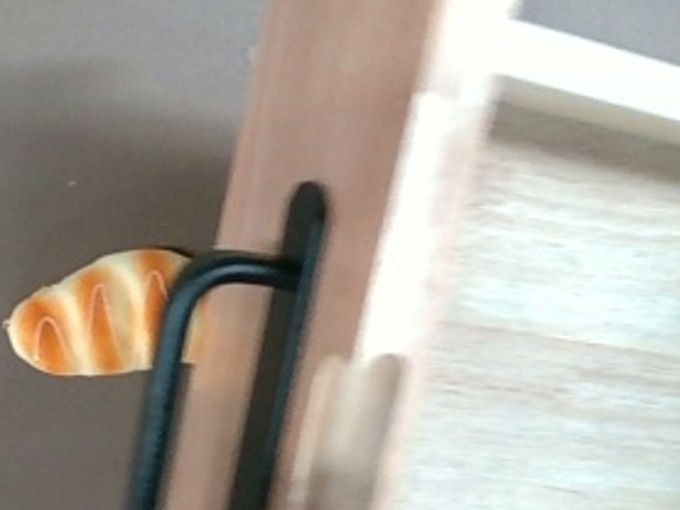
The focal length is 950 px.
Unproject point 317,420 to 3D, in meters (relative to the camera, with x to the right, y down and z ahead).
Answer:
(-0.005, 0.040, 0.228)

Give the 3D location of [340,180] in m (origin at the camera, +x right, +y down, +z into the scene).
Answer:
(0.000, -0.017, 0.231)

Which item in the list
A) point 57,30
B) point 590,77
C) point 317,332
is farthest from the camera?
point 57,30

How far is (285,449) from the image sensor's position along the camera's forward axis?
23.6cm

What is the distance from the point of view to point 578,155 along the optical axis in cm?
33.3

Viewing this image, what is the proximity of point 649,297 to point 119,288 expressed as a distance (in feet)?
0.805

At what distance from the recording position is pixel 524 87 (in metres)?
0.265

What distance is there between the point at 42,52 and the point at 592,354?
0.294 meters

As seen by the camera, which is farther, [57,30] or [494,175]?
[57,30]

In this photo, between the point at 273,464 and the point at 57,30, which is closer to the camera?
the point at 273,464

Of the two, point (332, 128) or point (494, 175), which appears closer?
point (332, 128)

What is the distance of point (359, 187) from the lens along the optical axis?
22.0cm

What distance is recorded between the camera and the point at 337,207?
9.04 inches

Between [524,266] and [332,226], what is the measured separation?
122 mm

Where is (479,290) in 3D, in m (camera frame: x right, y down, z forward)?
(0.047, 0.013, 0.330)

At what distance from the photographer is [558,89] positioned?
0.251 metres

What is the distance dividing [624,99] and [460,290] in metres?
0.092

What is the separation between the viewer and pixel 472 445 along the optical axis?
0.340 m

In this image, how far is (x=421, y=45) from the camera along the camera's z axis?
20.3 cm

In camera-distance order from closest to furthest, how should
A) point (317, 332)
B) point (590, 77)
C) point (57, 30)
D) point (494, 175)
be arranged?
1. point (317, 332)
2. point (590, 77)
3. point (494, 175)
4. point (57, 30)

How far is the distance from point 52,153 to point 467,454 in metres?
0.262

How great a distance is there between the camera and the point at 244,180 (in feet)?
0.995

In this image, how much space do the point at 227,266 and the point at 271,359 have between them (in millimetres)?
27
